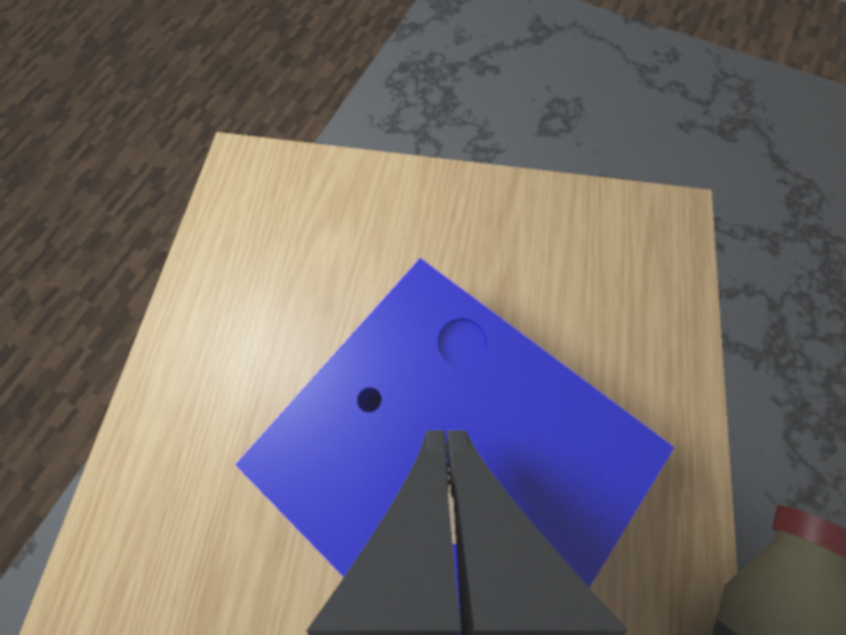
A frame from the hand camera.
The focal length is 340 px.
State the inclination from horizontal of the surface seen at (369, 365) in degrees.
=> 0
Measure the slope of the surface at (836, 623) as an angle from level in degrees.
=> 27
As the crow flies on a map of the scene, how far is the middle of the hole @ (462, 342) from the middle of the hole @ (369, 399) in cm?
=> 5
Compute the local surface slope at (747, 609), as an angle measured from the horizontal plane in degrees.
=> 79
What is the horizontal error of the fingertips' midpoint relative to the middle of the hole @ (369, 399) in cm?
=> 4
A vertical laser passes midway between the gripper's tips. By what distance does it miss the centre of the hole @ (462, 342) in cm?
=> 5
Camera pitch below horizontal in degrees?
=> 74
